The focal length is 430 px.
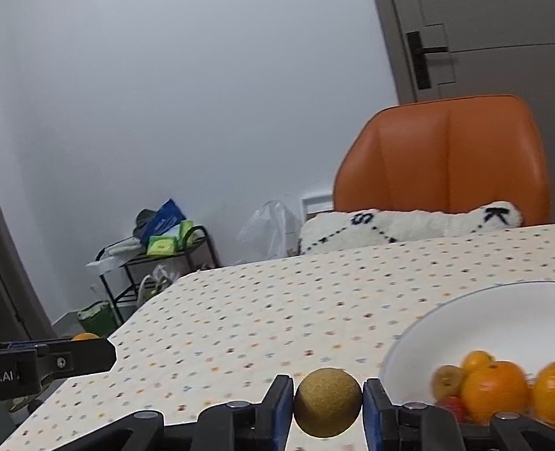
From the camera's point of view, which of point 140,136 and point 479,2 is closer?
point 479,2

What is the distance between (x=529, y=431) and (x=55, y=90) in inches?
101.52

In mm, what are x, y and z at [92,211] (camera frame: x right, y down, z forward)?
(-1071, -108, 2306)

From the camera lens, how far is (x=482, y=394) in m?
0.206

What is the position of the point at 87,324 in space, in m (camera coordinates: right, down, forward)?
(-1.017, 0.489, 2.058)

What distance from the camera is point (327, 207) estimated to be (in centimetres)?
180.3

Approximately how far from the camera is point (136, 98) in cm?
197.9

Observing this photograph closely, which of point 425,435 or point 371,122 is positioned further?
point 371,122

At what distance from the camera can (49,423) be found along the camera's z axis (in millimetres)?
361

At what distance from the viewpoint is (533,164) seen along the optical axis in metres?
0.618

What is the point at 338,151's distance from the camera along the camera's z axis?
176.1 cm

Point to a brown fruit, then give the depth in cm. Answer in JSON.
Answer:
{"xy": [327, 403], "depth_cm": 11.9}

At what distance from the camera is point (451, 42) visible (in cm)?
145.0

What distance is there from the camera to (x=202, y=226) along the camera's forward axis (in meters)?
2.092

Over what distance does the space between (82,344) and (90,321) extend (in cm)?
213.6

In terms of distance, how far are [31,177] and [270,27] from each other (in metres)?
1.757

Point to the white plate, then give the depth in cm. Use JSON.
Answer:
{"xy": [536, 307], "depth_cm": 27.6}

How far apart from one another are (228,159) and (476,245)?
5.124 feet

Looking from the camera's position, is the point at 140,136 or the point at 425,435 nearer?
the point at 425,435
